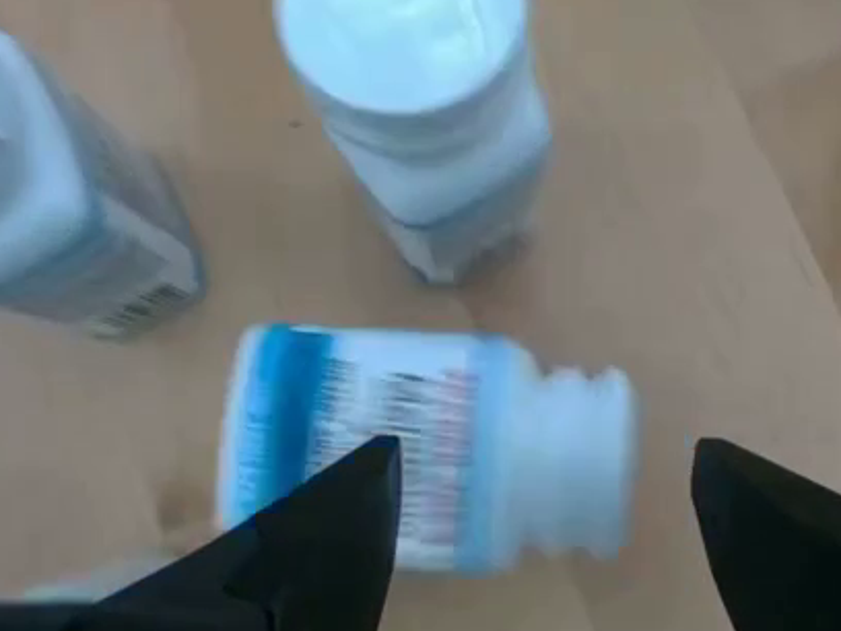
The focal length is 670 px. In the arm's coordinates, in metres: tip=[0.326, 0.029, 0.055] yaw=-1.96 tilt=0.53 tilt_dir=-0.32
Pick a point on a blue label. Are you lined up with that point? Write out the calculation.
Blue label: pixel (425, 471)
Spot straight below the gripper: (545, 471)
Offset right in the image: about -0.022 m
Offset up in the image: about 0.001 m
Image right, in the arm's axes = (cos(yaw), sin(yaw)) = (cos(-1.96), sin(-1.96)) = (-0.379, -0.925)
Image up, in the arm's axes = (-sin(yaw), cos(yaw)) = (0.925, -0.379)
Move = offset right * image right + offset up * image up = -0.022 * (-0.379, -0.925) + 0.001 * (0.925, -0.379) = (0.009, 0.020) m
New position = tip + move = (0.326, 0.029) + (0.009, 0.020) = (0.335, 0.049) m
Distance to move = sqrt(0.009^2 + 0.020^2) = 0.022 m
Lined up (within 0.02 m)? 0.022 >= 0.02, so no
